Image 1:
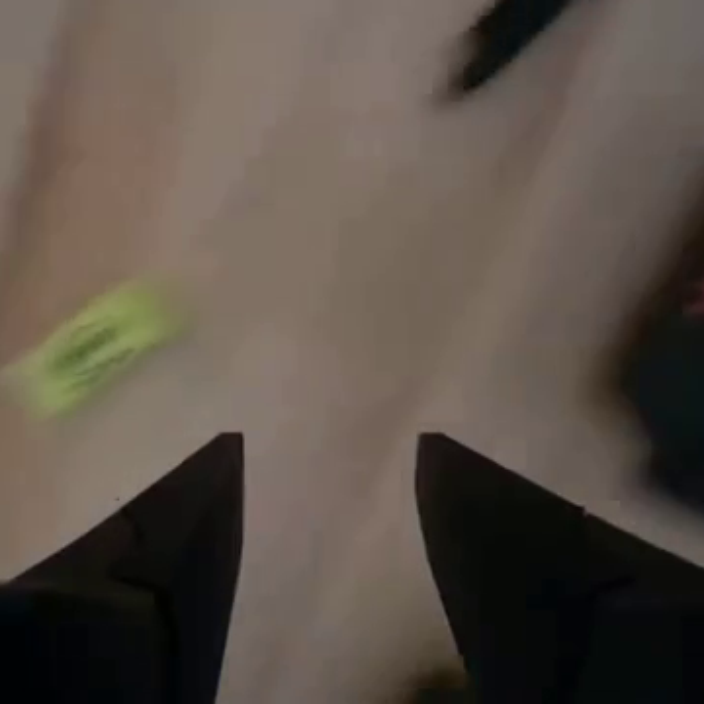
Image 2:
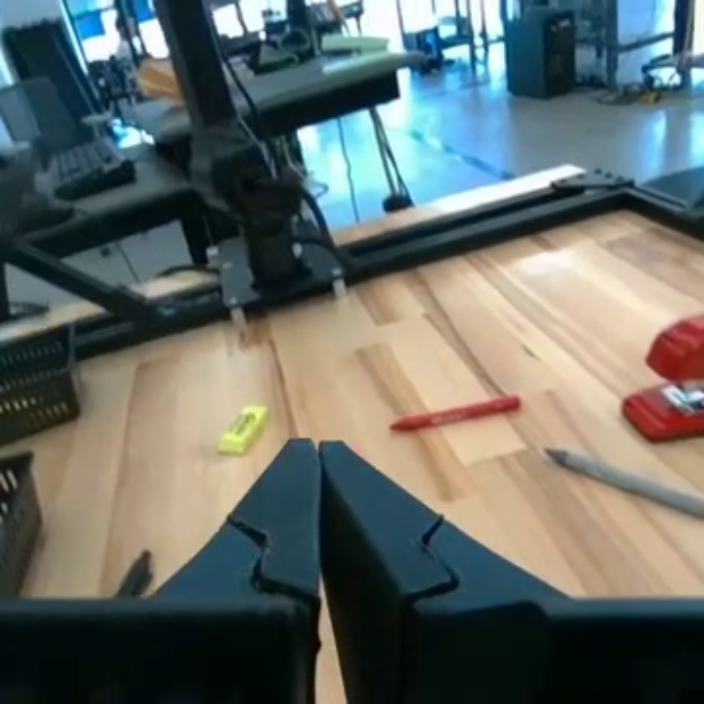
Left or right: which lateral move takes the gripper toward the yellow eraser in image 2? Left.
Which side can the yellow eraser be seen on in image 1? Left.
